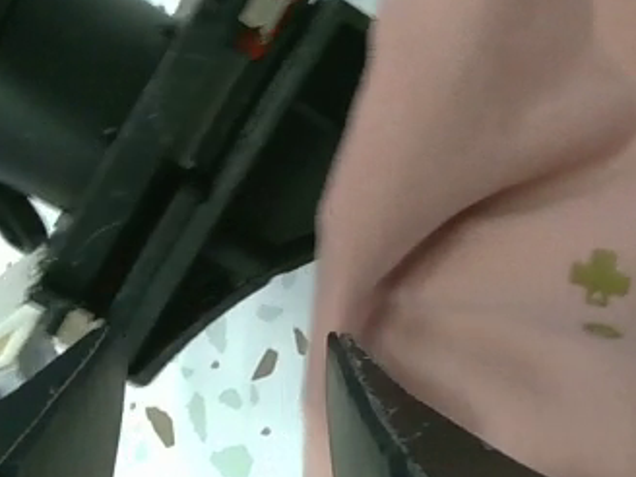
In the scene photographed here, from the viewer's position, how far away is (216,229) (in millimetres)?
171

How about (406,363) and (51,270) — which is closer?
(51,270)

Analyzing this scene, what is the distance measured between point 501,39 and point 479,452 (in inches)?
4.79

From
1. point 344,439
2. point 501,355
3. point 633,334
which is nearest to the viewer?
point 344,439

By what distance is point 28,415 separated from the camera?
0.096 m

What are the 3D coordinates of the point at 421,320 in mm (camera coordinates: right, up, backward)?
(28, -23, -213)

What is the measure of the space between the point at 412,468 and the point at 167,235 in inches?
3.70

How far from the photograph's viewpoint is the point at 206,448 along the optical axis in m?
0.323

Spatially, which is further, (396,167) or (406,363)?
(406,363)

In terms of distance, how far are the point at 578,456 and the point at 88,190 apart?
131mm

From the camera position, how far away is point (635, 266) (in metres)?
0.179

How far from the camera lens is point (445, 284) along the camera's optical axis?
209mm

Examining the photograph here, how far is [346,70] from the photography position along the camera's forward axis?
173 millimetres

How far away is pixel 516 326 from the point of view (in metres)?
0.197

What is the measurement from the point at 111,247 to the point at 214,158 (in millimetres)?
29

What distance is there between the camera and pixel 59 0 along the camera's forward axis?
157 millimetres

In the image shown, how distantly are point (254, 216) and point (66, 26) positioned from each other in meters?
0.060

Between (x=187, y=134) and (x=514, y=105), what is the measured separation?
3.25 inches

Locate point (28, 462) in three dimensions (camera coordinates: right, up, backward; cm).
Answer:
(-3.3, -2.5, -8.4)

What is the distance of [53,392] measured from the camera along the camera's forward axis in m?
0.105

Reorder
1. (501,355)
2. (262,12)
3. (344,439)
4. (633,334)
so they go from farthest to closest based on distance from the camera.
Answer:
(501,355) → (633,334) → (262,12) → (344,439)

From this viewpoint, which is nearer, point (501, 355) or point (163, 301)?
point (163, 301)

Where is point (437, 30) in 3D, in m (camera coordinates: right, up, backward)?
(0.028, 0.049, -0.179)
